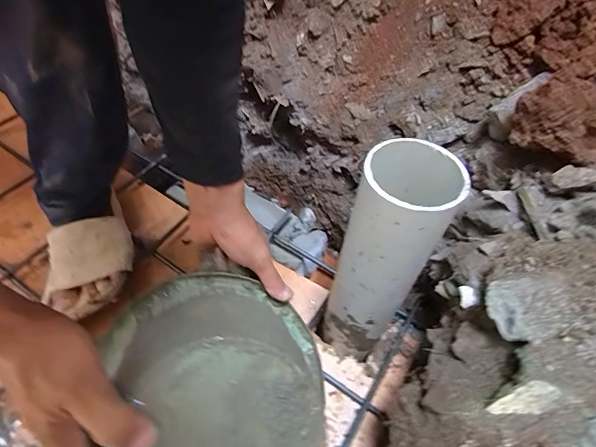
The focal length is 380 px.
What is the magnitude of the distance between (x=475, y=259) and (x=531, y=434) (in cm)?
20.1

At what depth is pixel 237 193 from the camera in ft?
1.300

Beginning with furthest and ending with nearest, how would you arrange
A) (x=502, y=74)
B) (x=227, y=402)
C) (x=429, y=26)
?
(x=429, y=26), (x=502, y=74), (x=227, y=402)

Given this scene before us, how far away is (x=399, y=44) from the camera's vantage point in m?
0.623

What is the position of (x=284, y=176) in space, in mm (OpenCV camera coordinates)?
(-29, -93, 746)

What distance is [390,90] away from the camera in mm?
616

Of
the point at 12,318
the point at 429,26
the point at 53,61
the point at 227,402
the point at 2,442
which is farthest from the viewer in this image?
the point at 429,26

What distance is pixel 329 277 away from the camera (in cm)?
65.2

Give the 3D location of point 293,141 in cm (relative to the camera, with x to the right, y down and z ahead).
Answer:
(-1.1, -15.4, 71.7)

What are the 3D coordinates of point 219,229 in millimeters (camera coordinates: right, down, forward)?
(-86, 7, 401)

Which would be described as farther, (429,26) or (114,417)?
(429,26)

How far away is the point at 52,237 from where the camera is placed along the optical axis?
1.692 ft

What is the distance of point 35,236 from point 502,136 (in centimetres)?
72.6

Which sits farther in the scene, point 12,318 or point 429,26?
point 429,26

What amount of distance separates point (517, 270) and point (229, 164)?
31.7 centimetres

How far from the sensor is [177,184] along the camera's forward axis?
713 millimetres

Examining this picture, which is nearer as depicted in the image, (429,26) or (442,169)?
(442,169)

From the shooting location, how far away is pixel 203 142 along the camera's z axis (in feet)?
1.171

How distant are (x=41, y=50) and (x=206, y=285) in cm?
28.3

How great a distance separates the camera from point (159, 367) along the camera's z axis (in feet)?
0.859

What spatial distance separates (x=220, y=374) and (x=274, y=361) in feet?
0.134

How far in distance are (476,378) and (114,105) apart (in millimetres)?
484

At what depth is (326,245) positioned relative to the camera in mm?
730
